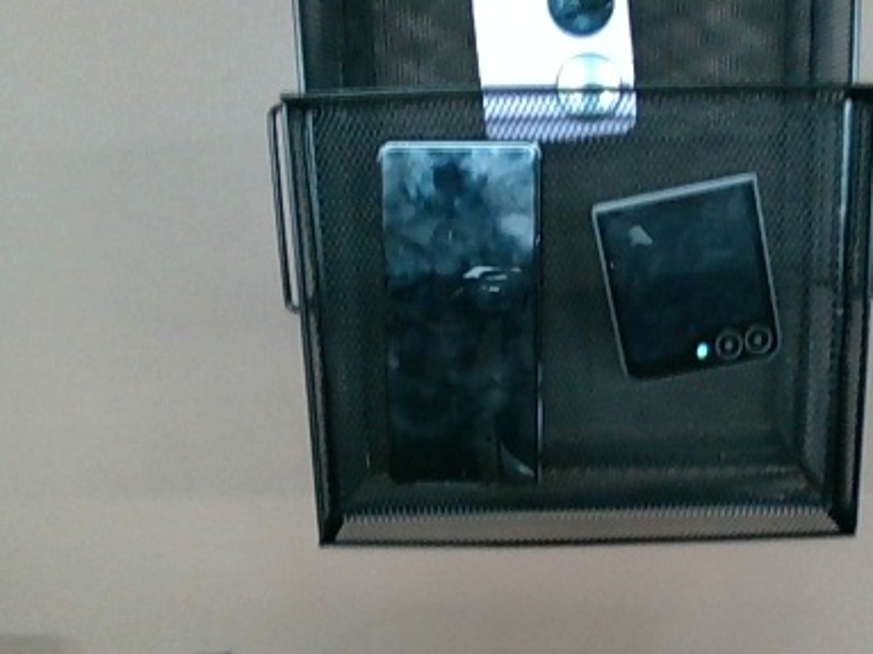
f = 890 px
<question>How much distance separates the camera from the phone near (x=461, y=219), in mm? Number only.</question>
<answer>418</answer>
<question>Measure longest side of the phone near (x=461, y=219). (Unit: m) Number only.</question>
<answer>0.169</answer>
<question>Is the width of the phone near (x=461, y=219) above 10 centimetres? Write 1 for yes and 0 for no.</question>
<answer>0</answer>
